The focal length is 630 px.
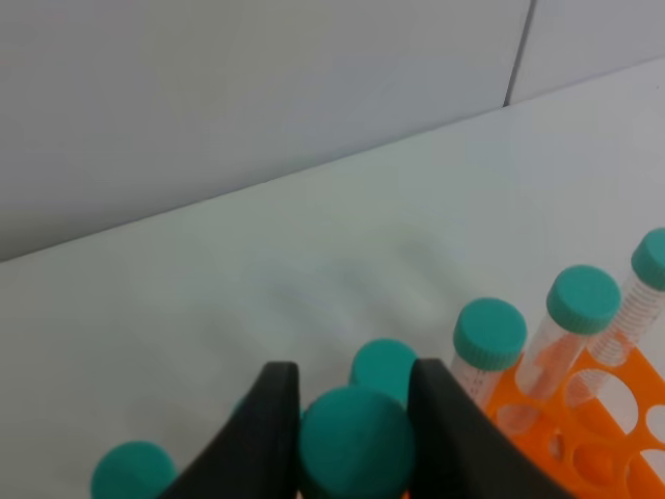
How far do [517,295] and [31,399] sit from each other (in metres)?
0.20

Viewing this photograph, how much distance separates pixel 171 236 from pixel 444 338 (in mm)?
136

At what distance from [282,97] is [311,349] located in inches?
5.63

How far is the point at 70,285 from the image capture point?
278 mm

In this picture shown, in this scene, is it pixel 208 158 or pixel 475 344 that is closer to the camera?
pixel 475 344

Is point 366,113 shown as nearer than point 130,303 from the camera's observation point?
No

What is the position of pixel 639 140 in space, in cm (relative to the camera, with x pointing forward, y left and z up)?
(36.7, -17.4, 6.5)

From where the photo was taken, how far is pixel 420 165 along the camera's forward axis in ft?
1.13

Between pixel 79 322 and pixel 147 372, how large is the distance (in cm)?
4.1

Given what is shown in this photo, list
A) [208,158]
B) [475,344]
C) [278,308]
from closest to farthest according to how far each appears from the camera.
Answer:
[475,344] < [278,308] < [208,158]

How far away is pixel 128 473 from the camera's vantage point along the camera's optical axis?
134 mm

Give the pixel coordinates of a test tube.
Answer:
[355,444]

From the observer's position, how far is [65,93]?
0.28 meters

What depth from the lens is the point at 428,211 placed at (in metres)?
0.32

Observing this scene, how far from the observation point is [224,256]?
292 millimetres

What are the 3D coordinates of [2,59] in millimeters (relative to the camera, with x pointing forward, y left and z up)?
(257, 135, 78)

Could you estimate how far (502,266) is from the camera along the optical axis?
293 mm

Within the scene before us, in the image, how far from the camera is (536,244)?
0.30 m
